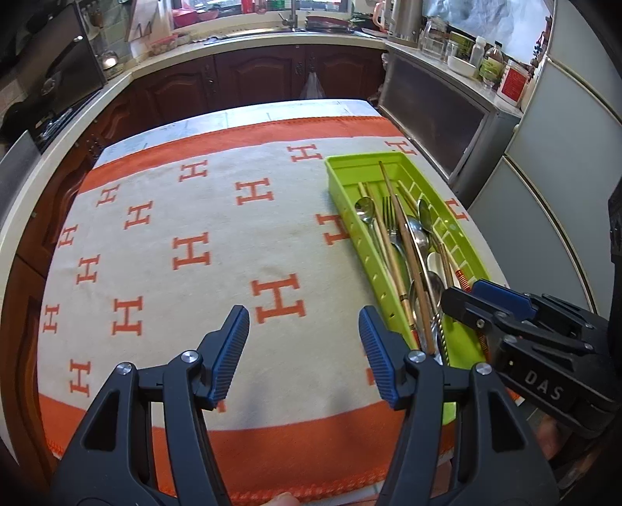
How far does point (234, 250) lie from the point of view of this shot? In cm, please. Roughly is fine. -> 25
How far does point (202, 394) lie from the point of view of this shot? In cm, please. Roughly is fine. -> 6
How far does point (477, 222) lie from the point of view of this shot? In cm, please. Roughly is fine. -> 60
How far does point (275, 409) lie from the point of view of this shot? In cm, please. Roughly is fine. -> 17
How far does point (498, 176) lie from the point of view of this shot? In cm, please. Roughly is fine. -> 48
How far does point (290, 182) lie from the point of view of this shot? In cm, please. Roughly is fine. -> 31
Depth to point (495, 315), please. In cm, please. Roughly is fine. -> 9
